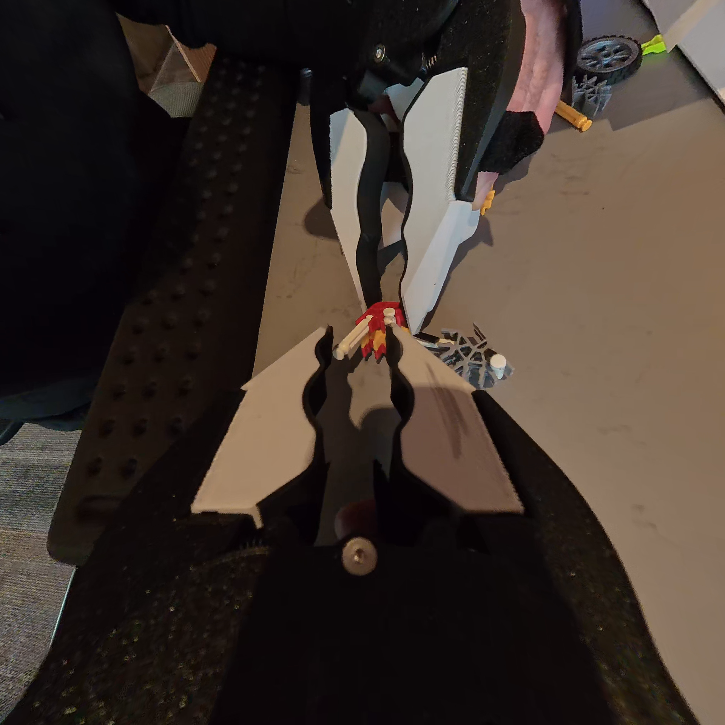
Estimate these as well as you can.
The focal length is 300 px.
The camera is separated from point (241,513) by 6.2 cm.
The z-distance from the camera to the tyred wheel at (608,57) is 21.7 cm.
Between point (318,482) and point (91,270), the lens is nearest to point (318,482).
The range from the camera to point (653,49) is 21.2 cm.
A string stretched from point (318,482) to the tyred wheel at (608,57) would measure 34.1 cm.
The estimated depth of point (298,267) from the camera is 21.5 cm.
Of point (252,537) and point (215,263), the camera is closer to point (252,537).
